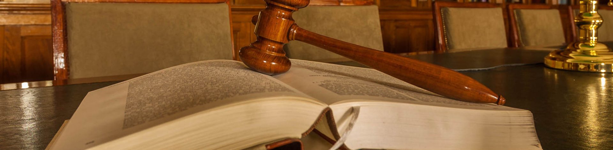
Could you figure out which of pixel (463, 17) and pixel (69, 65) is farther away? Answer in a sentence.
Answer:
Pixel (463, 17) is further.
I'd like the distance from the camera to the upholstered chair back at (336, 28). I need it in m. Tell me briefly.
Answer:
About 2.26 meters from the camera.
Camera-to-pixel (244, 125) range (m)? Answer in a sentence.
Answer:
The depth is 1.10 meters.
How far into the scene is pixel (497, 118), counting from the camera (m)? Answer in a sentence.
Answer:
It's about 1.15 meters away.
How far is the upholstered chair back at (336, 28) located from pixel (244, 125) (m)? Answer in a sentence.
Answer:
I get 1.20 meters.
